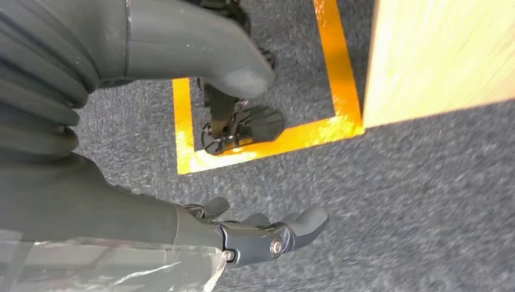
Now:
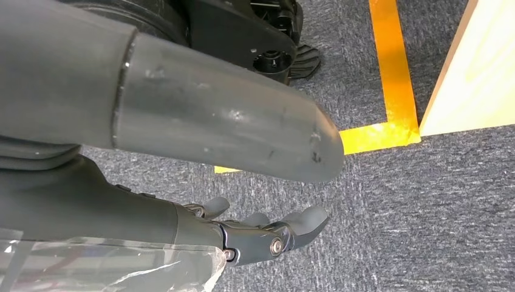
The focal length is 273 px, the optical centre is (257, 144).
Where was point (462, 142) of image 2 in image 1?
[397, 131]
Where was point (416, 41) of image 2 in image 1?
[356, 44]
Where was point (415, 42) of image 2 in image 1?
[356, 44]
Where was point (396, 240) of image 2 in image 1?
[348, 223]
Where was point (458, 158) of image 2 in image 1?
[395, 146]
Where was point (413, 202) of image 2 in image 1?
[360, 187]
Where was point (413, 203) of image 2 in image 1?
[360, 188]
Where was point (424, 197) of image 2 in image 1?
[370, 182]
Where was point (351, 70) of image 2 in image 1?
[302, 70]
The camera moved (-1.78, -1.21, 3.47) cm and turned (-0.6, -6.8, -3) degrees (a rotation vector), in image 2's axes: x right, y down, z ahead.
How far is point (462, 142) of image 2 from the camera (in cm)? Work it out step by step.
Match in image 1: (397, 131)
Lens distortion: small
With the camera's turn undone = (397, 131) rotated by (0.6, 6.8, 3) degrees = (441, 136)
Parallax in x = 441 - 462 = -21 px
Pixels from centre = 441 - 257 = 184 px
Depth = (focal length * move right - pixels from centre * move ahead) / parallax = (273 * (-1.78) - 184 * 3.47) / (-21) = (-485.94 - 638.48) / (-21) = -1124.42 / (-21) = 53.5 cm
